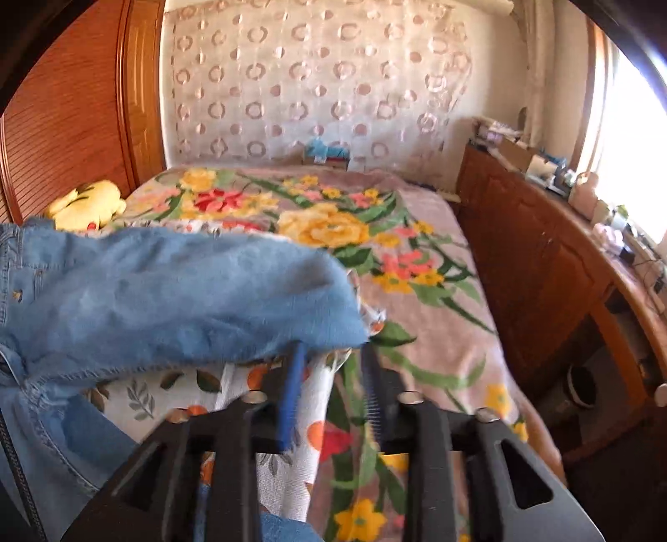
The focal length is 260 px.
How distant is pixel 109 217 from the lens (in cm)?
63.7

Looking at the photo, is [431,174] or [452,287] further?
[431,174]

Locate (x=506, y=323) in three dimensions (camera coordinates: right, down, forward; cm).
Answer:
(86.6, 18.1, 108.4)

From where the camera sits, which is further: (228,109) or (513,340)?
(228,109)

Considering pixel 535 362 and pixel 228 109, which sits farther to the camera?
pixel 228 109

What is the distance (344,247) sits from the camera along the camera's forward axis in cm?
74.2

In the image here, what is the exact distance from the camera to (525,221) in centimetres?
94.9

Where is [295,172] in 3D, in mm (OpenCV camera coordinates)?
(-163, -527, 1126)

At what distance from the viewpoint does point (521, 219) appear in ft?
3.216

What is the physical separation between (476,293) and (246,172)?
1.075 metres

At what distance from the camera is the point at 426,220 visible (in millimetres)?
930

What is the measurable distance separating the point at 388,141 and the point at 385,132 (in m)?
0.067

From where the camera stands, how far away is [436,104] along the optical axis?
51.13 inches

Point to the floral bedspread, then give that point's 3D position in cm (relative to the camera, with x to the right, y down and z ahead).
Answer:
(417, 258), at (25.1, -8.2, 73.8)

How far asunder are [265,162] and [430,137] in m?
1.177

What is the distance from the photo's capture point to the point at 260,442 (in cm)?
6.5

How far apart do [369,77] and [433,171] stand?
788mm

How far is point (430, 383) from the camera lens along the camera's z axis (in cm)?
42.2
